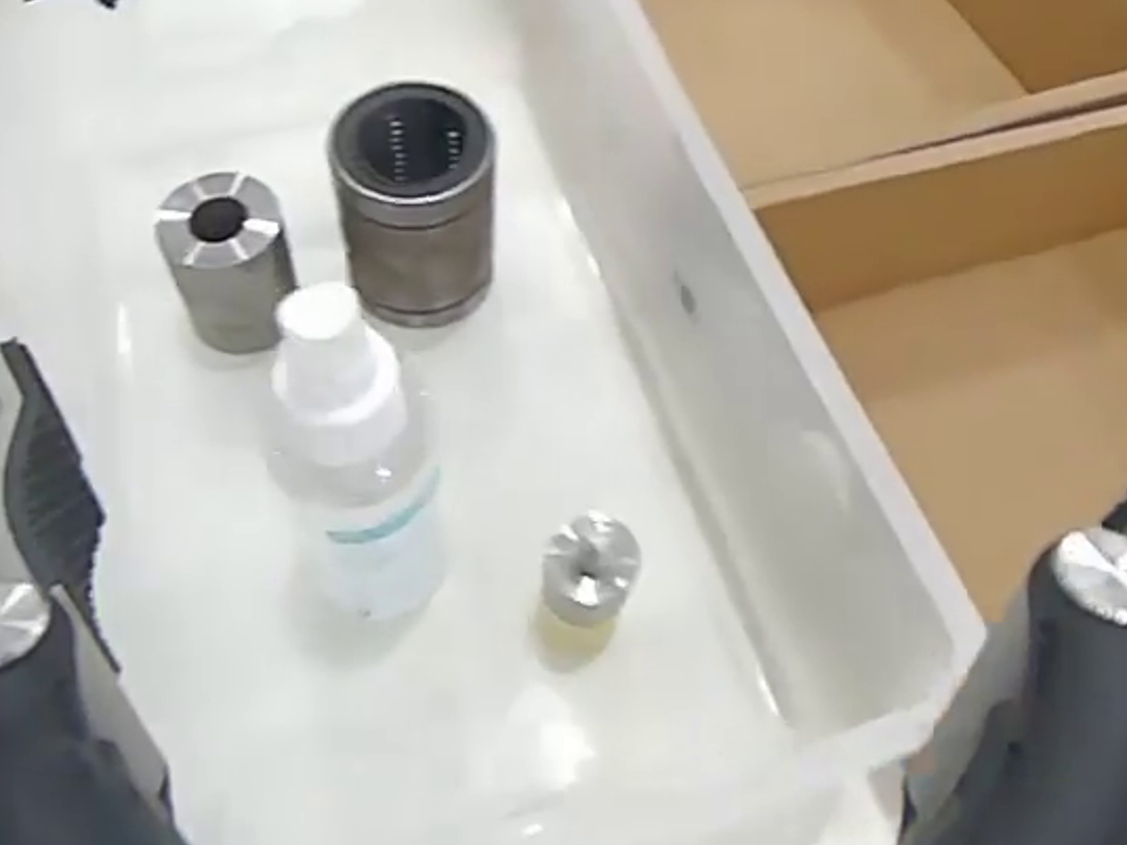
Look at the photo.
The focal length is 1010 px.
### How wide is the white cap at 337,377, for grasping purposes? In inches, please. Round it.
1 in.

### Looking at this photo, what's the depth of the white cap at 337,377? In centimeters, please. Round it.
22 cm.

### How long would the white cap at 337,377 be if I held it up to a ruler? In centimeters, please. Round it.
4 cm.

